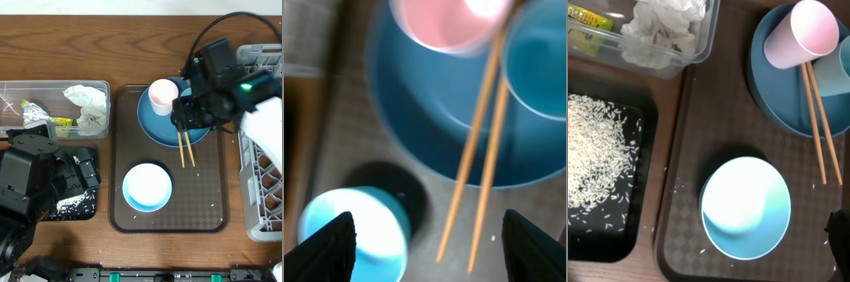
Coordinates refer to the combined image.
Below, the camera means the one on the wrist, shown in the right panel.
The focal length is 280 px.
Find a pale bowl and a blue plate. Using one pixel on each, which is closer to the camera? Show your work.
Pale bowl: pixel (746, 208), depth ≈ 37.6 cm
Blue plate: pixel (780, 97), depth ≈ 42.1 cm
Comparison: 37.6 < 42.1
Closer: pale bowl
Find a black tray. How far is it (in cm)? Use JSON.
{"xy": [630, 229], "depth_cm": 32.7}
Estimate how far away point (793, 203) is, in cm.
40.6
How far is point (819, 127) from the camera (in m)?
0.411
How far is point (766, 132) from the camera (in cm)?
40.9
